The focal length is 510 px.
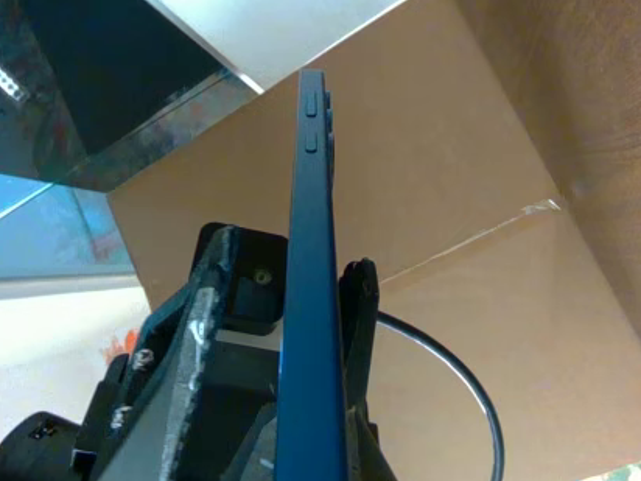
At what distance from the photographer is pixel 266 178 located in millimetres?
918

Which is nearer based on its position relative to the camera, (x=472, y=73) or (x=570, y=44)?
(x=570, y=44)

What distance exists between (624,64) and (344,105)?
51.7 centimetres

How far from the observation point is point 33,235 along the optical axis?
1260 mm

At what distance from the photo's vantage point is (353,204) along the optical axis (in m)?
0.865

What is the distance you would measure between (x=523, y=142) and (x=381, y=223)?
0.256 meters

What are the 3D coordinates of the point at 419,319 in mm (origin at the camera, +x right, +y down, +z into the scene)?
(164, 131, 834)

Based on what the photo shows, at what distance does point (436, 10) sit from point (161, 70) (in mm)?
475

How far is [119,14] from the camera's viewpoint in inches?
27.65

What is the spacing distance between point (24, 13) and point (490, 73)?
0.669 metres

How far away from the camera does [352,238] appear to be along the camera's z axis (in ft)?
2.843

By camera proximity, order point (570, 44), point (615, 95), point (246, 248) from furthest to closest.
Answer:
point (570, 44) > point (615, 95) > point (246, 248)

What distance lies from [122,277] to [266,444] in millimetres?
2138

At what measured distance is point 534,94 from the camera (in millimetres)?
664

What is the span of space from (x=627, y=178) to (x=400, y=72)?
444 millimetres

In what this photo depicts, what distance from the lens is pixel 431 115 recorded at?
2.724ft

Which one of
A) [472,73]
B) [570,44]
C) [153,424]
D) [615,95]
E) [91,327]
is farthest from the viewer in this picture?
[91,327]

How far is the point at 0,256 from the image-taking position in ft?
4.275

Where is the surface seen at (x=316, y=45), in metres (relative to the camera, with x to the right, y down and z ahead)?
(-0.006, -0.338, 0.879)

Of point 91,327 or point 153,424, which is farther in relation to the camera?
point 91,327

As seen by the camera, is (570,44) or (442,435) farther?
(442,435)

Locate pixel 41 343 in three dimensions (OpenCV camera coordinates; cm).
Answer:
(-121.6, 44.8, 219.0)

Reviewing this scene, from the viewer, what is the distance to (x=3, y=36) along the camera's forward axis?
65.8 cm
